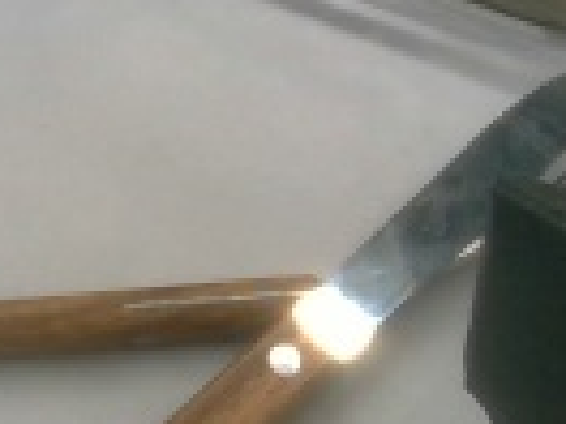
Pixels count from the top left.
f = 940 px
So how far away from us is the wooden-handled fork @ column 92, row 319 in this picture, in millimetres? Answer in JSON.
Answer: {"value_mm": 190}
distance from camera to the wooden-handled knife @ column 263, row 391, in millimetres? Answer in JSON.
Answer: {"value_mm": 177}
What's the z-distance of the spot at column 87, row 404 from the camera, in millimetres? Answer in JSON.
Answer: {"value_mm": 192}
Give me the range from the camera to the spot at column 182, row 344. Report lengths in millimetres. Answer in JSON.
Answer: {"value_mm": 202}
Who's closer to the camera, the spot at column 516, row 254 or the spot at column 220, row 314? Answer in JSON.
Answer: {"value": "spot at column 516, row 254"}
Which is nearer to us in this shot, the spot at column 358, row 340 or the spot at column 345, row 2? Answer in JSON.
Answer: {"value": "spot at column 358, row 340"}
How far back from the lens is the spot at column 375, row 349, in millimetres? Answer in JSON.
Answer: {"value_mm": 202}
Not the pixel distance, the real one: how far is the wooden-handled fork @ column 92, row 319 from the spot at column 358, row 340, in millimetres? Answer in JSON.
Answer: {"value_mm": 52}
